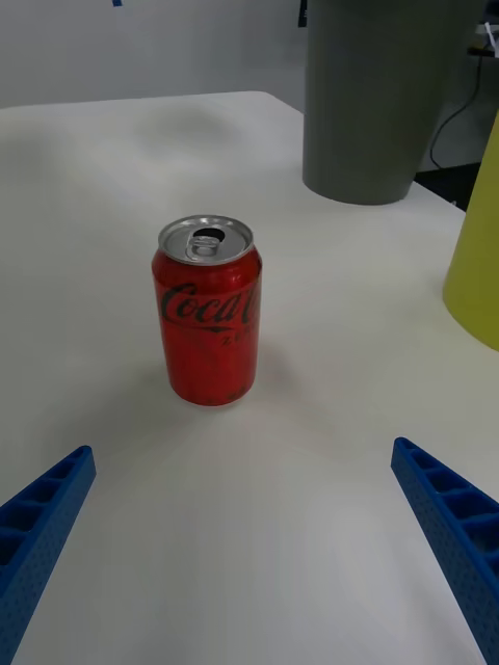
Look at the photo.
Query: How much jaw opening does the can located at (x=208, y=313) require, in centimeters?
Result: roughly 6 centimeters
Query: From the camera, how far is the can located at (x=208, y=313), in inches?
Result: roughly 9 inches
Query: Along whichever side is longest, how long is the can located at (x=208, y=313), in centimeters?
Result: roughly 13 centimeters
